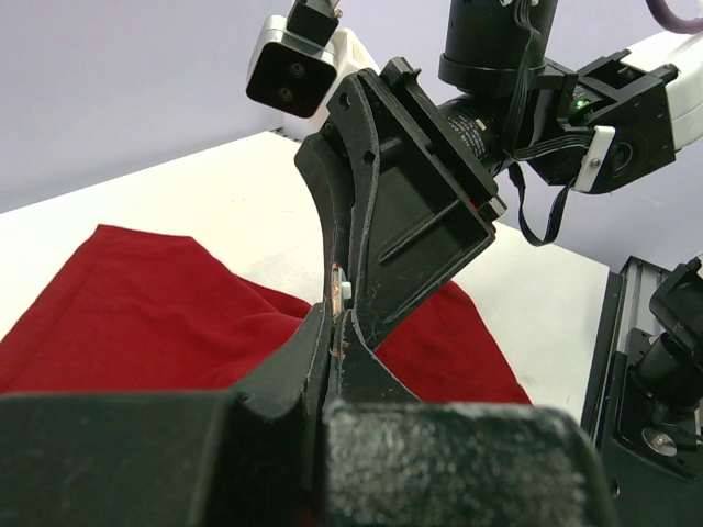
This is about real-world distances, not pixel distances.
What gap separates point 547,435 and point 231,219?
0.619 m

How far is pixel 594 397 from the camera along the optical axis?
0.447 meters

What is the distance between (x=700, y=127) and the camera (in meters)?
0.261

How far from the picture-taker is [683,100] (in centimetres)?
24.9

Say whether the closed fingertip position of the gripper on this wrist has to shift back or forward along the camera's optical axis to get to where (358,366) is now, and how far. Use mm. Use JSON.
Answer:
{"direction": "back", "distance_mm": 58}

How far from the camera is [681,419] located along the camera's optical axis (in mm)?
428

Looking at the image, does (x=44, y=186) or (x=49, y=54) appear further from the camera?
(x=44, y=186)

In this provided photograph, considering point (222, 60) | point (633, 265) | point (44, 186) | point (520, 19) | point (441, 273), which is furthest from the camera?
point (222, 60)

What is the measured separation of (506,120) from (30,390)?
1.361 feet

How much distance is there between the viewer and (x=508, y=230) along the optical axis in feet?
2.380

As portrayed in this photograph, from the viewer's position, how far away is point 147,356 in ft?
1.312

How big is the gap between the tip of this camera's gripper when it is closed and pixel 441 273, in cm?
6.0

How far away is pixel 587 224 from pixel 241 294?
1.900ft

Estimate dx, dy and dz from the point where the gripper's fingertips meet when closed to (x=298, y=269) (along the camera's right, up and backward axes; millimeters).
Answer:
(-59, 16, -397)

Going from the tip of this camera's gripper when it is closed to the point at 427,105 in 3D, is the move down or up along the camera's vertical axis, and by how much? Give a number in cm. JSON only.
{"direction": "up", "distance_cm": 9.5}

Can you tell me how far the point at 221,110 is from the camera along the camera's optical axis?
2.672 ft

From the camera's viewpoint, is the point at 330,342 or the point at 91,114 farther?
the point at 91,114

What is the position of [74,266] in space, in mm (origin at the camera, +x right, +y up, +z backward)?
(-310, 3, -483)

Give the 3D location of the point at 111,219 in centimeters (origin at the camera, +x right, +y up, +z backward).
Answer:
(-31.8, 6.6, -57.3)

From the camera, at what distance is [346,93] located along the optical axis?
201mm

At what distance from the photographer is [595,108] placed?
0.847 ft

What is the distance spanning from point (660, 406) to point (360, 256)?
42.9 centimetres

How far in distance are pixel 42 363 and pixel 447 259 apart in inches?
14.74

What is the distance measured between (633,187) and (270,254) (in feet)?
1.835

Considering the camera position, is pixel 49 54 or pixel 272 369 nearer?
pixel 272 369

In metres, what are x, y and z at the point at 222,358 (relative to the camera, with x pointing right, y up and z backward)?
(-0.121, -0.086, -0.412)

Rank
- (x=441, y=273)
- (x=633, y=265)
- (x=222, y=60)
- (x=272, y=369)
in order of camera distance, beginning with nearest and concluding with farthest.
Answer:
1. (x=272, y=369)
2. (x=441, y=273)
3. (x=633, y=265)
4. (x=222, y=60)
